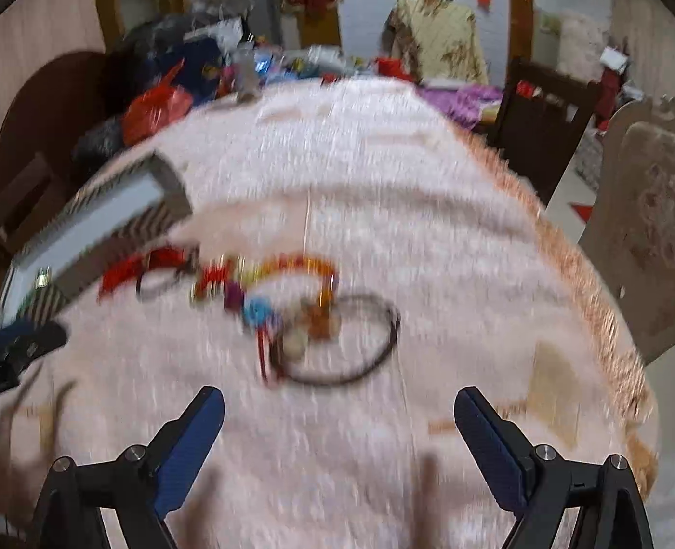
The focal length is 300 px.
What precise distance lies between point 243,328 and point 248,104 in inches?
27.83

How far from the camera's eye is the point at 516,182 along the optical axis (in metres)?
0.29

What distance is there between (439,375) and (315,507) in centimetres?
9.7

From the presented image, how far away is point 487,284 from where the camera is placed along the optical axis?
0.20 meters

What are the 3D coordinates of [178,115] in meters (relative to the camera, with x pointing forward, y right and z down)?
(0.679, -0.451, -0.474)

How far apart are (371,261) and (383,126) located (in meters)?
0.32

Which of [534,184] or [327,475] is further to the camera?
[534,184]

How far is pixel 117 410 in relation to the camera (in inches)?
5.71

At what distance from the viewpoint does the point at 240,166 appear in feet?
1.21

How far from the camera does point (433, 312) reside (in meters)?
0.18

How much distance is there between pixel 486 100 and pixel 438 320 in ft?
8.18

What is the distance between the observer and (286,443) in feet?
0.44

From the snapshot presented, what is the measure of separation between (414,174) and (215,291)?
238 mm

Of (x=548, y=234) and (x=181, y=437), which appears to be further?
(x=548, y=234)

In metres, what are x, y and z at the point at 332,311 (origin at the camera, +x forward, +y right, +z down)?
(0.184, -0.003, 0.023)

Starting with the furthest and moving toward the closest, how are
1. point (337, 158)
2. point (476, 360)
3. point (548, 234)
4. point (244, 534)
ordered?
point (337, 158) > point (548, 234) > point (476, 360) > point (244, 534)

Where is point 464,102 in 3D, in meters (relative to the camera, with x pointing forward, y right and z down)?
(1.725, 0.890, -1.249)

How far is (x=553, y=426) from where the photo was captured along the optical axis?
0.393 feet

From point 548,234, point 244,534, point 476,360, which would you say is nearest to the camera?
point 244,534

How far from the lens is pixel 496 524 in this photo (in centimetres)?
8.9

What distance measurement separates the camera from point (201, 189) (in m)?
0.34

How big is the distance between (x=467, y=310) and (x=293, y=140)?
359mm

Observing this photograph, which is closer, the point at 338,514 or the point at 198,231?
the point at 338,514
